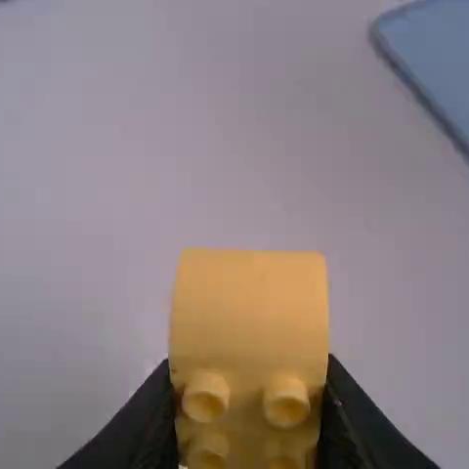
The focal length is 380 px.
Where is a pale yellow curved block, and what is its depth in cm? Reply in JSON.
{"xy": [248, 339], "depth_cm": 8.1}
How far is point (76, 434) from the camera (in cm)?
23.1
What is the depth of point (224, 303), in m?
0.08
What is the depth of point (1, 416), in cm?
22.2
